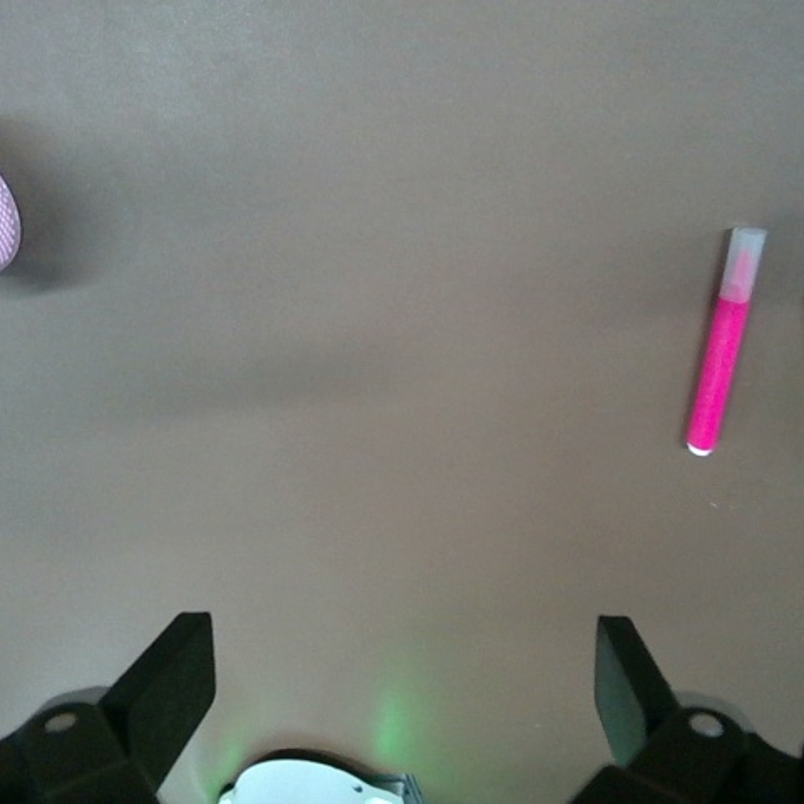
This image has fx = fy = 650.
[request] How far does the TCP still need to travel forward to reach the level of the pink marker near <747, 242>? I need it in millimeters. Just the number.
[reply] 169
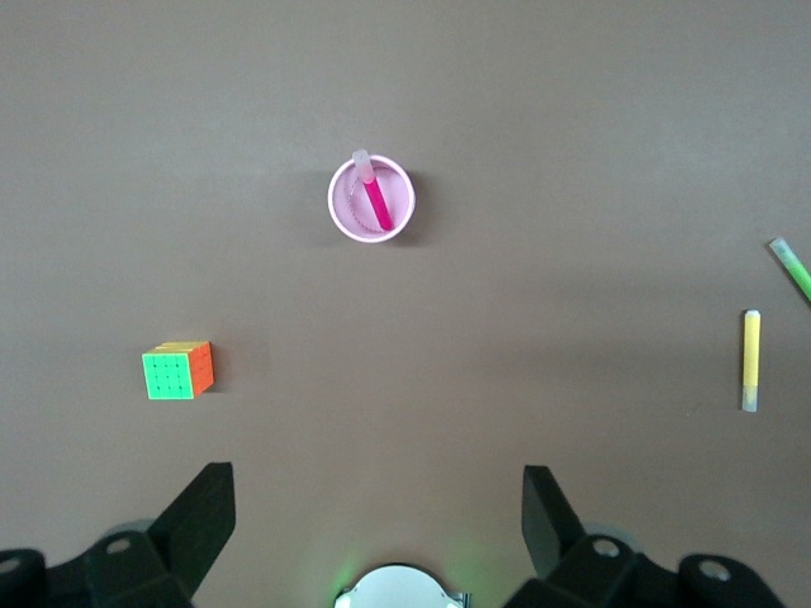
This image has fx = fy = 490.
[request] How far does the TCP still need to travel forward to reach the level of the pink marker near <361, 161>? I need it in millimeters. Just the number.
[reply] 349
